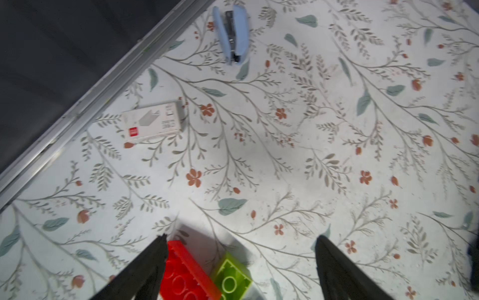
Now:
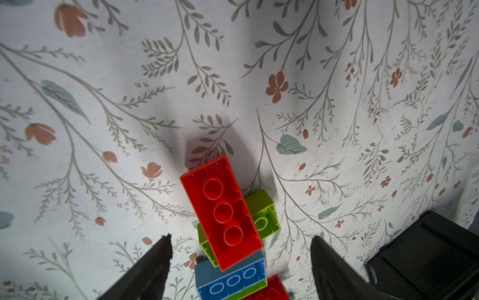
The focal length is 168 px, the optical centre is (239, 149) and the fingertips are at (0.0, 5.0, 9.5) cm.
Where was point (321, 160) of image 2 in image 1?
[267, 199]
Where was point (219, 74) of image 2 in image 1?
[155, 194]
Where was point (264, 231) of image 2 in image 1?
[236, 291]
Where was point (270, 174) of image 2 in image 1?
[228, 235]
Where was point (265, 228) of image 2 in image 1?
[236, 288]
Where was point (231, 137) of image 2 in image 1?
[181, 225]
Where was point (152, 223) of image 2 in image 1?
out of view
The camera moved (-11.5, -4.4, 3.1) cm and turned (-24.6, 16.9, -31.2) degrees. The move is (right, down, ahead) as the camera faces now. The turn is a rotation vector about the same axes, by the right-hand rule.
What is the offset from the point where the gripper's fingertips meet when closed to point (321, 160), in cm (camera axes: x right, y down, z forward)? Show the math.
Same point in image 1: (267, 199)
Lens distortion: small
With the camera's turn undone = (267, 199) rotated by (24.6, -16.9, 31.2) degrees = (209, 122)
Shift in x = 209 - 321 = -112 px
Pixels from centre = 209 - 239 = -30 px
Depth = (focal length · move right - pixels from centre · move ahead) / shift = (168 · (-11.5) - (-30) · 3.1) / (-112) = (-1932 - (-93)) / (-112) = -1839 / (-112) = 16.4 cm
Right of the camera = (x - centre x) · depth / focal length = (321 - 239) · 16.4 / 168 = 8.0 cm
Down from the camera = (y - centre y) · depth / focal length = (160 - 149) · 16.4 / 168 = 1.1 cm
Offset = (right, down, depth) - fingertips = (8.0, 1.1, 16.4) - (0.0, 5.0, 9.5) = (8.0, -3.9, 6.9) cm
Would the fingertips close on that exact spot? no
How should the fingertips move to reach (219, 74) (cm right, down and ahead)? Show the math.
Same point in image 1: (155, 194)
Lens distortion: small
With the camera's turn undone = (155, 194) rotated by (24.6, -16.9, 31.2) degrees = (82, 44)
Shift in x = 82 - 219 = -137 px
Pixels from centre = 82 - 239 = -157 px
Depth = (focal length · move right - pixels from centre · move ahead) / shift = (168 · (-11.5) - (-157) · 3.1) / (-137) = (-1932 - (-486.7)) / (-137) = -1445.3 / (-137) = 10.5 cm
Right of the camera ≈ -1.2 cm
Down from the camera ≈ -4.4 cm
Offset = (right, down, depth) - fingertips = (-1.2, -4.4, 10.5) - (0.0, 5.0, 9.5) = (-1.2, -9.4, 1.0) cm
Would the fingertips close on that exact spot? no
